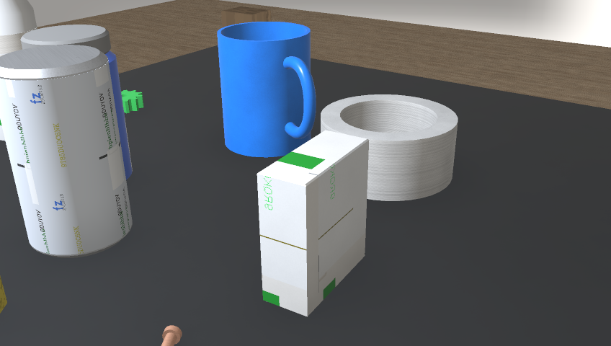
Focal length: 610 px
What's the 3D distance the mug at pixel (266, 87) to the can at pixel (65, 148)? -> 19.1 cm
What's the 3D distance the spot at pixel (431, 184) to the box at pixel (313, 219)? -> 17.1 cm
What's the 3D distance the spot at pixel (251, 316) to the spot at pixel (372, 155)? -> 16.0 cm
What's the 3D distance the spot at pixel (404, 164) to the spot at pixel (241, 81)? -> 15.6 cm
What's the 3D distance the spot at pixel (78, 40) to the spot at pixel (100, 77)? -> 7.7 cm
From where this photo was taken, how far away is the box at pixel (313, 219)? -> 31.1 cm
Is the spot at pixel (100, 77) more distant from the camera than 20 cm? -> yes
